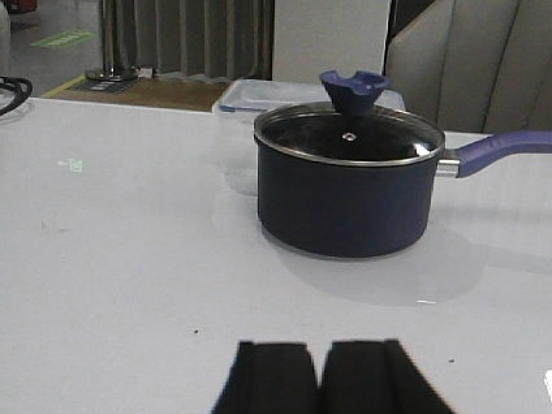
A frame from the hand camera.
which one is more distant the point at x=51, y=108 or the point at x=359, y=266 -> the point at x=51, y=108
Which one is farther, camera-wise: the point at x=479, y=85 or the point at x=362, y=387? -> the point at x=479, y=85
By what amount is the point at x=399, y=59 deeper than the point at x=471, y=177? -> 81.9 cm
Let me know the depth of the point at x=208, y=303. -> 47.5 cm
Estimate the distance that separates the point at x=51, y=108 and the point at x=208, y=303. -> 54.5 cm
